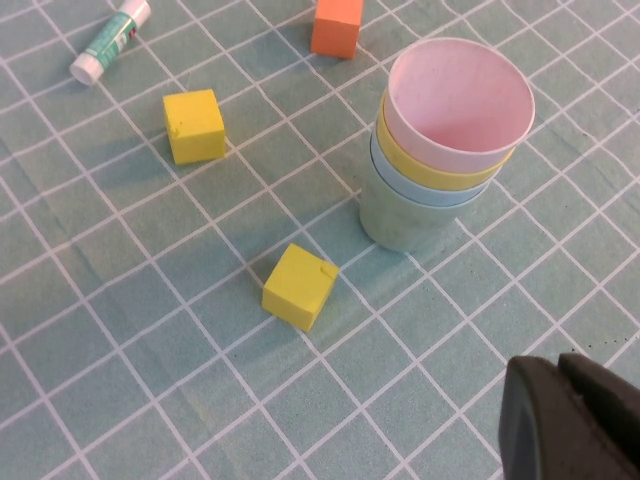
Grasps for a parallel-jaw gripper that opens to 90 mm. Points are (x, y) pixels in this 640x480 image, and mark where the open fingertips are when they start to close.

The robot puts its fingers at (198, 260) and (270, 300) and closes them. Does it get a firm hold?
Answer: No

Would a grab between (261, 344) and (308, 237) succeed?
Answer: No

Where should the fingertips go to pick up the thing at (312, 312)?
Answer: [[259, 273], [338, 316]]

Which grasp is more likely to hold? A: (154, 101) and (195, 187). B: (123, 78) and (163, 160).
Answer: A

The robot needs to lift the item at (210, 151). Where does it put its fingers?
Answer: [[154, 145], [235, 130]]

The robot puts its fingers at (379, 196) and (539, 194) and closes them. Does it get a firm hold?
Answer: No

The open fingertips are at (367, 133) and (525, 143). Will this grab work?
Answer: Yes

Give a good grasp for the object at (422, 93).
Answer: [[373, 94], [521, 160]]

